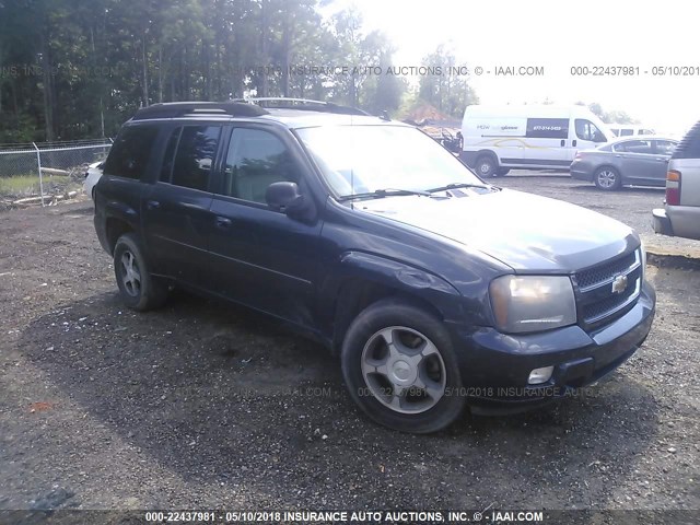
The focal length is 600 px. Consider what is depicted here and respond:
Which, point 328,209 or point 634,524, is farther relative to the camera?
point 328,209

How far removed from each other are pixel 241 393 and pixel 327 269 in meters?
1.07

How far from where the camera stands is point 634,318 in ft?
11.9

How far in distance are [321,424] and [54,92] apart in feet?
133

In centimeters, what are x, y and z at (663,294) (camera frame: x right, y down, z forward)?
(316, 33, 605)

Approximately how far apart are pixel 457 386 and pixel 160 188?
322 centimetres

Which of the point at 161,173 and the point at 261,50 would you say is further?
the point at 261,50

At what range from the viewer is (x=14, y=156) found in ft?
47.8

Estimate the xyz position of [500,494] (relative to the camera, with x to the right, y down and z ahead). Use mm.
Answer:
(738, 1140, 2941)

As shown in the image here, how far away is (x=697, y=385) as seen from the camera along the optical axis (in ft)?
13.2

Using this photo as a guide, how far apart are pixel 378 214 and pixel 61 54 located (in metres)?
38.2

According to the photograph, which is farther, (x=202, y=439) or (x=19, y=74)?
(x=19, y=74)

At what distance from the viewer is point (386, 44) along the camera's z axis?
64.4m

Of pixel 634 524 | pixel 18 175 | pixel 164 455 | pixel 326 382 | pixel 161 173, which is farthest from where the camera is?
pixel 18 175

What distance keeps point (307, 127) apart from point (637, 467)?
295cm

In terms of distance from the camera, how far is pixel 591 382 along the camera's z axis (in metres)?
3.30

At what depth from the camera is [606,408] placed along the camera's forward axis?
3.72 metres

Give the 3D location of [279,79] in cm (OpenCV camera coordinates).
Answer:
(-553, -1435, 4697)

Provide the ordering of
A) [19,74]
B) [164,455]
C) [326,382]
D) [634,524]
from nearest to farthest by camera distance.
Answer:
[634,524] < [164,455] < [326,382] < [19,74]

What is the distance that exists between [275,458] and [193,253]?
211 cm

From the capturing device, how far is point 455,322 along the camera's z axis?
3170 mm

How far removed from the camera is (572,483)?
118 inches

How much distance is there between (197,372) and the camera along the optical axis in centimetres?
438
